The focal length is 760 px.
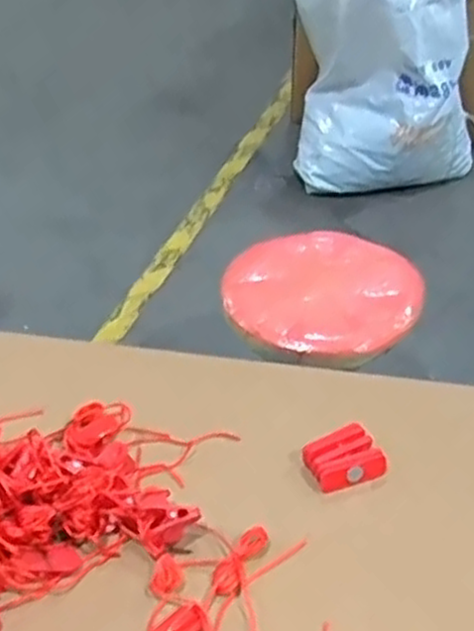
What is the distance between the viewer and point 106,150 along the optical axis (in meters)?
2.008

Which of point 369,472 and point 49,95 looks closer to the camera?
point 369,472

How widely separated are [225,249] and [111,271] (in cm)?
24.9

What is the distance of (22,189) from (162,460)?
144.5cm

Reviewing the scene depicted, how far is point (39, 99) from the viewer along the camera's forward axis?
2151 millimetres

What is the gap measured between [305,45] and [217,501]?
5.093 ft

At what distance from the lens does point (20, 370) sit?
745 mm

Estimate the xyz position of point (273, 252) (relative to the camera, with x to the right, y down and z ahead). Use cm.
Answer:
(5.3, -9.0, 111.8)

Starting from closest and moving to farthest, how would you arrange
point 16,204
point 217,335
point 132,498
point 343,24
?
point 132,498, point 217,335, point 343,24, point 16,204

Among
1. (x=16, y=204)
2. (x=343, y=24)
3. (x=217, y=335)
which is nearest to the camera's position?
(x=217, y=335)

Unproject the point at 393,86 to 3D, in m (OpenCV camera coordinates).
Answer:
(0.332, -0.483, 1.669)

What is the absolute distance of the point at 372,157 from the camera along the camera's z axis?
1699 millimetres

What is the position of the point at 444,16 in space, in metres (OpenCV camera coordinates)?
(0.416, -0.595, 1.583)

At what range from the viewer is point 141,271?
63.58 inches

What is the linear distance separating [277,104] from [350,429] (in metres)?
1.580

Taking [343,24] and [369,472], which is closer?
[369,472]

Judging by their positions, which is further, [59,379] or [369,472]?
[59,379]

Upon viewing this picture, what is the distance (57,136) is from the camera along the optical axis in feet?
6.761

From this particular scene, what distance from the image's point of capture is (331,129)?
1.741 metres

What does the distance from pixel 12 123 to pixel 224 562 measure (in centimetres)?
178.6

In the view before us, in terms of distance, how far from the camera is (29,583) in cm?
55.2

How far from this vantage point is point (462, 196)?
1.826 m

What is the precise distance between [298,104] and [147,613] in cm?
171.2
